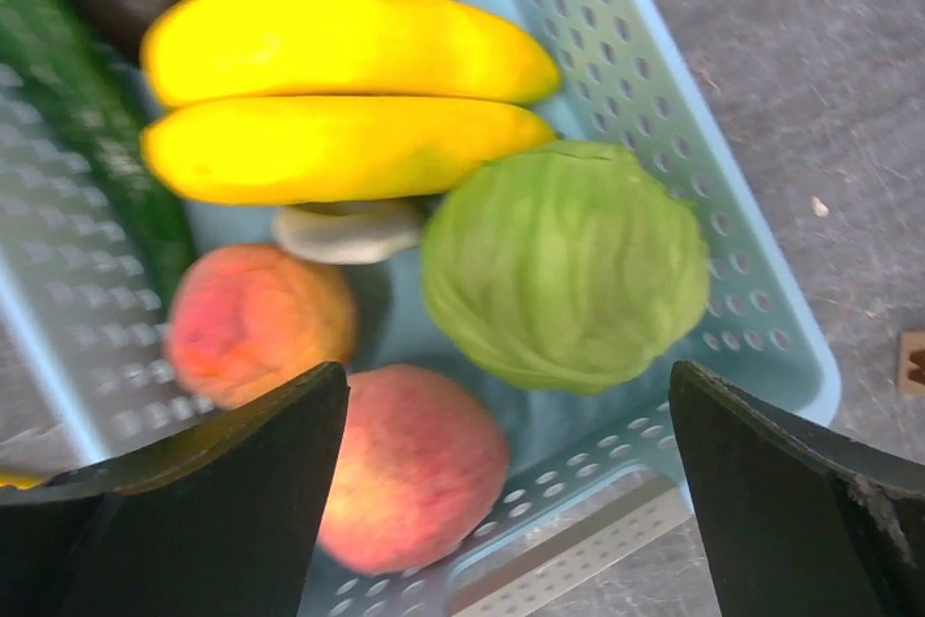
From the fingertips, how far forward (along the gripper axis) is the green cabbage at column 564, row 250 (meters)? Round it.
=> Looks like 0.04 m.
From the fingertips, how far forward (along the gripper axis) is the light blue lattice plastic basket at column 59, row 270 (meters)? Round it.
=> Looks like 0.04 m.
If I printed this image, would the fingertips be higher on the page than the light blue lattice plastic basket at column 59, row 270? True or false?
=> False.
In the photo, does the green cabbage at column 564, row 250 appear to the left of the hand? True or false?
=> False
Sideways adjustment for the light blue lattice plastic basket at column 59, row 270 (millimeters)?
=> Estimate: 138 mm left.
